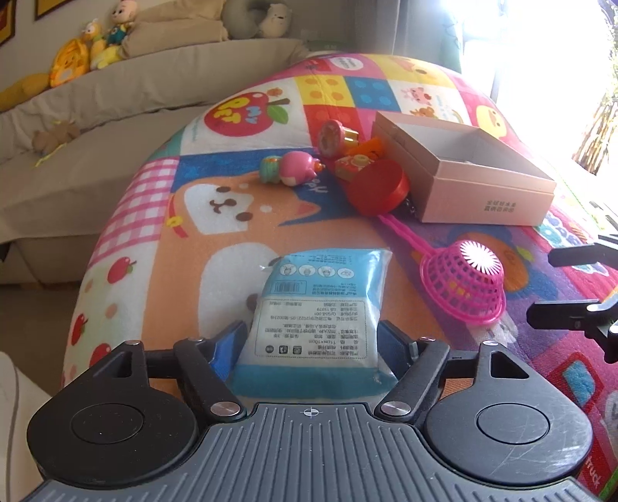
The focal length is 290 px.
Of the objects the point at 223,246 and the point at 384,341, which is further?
the point at 223,246

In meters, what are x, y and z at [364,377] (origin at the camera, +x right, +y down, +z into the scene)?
(0.022, 0.049, 0.107)

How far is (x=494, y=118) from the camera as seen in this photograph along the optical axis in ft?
1.852

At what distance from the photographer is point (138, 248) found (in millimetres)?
228

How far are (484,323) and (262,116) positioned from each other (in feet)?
1.363

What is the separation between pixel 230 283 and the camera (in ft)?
0.673

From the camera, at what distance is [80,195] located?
57.1 cm

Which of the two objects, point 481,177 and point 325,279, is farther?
point 481,177

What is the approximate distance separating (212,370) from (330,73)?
1.901 feet

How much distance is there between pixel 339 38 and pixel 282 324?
1419 mm

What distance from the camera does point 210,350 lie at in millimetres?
100

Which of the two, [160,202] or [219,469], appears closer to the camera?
[219,469]

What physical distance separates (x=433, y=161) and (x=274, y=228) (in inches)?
6.34

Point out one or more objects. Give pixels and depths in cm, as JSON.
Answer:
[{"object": "wipes pack", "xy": [320, 304], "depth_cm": 13.1}, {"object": "red lid", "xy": [381, 190], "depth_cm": 25.9}, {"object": "pink sieve", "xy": [467, 286], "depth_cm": 17.8}, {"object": "mat", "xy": [192, 278], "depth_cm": 20.5}, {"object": "box", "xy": [487, 193], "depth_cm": 24.9}]

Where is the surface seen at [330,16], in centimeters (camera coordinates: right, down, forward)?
(9.9, -113.5, 102.7)

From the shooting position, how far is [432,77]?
1.793 ft

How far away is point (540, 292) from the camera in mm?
207

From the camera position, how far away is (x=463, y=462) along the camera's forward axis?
3.9 centimetres
